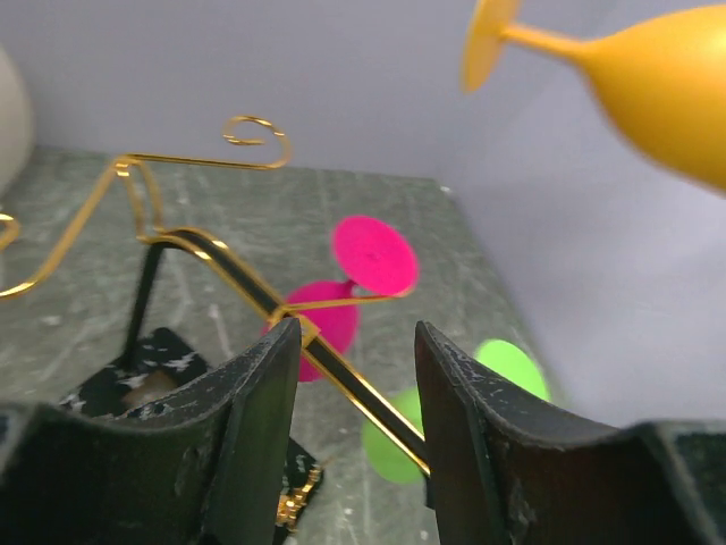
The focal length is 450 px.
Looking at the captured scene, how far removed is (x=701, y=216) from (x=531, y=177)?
0.311 meters

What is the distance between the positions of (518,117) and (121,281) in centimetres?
80.7

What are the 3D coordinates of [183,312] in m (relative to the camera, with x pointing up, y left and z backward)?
(-0.047, 0.227, -0.562)

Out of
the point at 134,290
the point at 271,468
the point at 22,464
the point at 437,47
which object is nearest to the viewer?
the point at 22,464

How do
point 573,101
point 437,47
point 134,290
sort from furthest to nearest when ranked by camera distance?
point 573,101 > point 437,47 > point 134,290

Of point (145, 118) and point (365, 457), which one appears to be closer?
point (365, 457)

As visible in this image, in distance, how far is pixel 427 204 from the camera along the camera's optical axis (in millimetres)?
977

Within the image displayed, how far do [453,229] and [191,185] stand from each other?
546 mm

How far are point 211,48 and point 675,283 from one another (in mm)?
787

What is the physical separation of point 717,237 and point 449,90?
49.3cm

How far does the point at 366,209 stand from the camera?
86.2 cm

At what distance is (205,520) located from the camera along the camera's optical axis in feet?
0.234

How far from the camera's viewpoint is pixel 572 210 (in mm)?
849

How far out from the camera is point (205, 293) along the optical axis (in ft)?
1.947

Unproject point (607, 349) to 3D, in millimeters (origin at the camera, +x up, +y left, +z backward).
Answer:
(-136, -453, -812)

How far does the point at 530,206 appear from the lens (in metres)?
0.919

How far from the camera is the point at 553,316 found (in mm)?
896

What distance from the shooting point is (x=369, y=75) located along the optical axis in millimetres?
711

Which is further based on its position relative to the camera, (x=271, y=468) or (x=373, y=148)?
(x=373, y=148)

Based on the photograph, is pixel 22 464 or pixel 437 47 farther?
pixel 437 47

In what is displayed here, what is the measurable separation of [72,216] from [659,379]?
93.1 centimetres

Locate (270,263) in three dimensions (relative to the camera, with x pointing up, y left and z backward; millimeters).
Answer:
(17, 138, -674)

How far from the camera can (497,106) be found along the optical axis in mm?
888
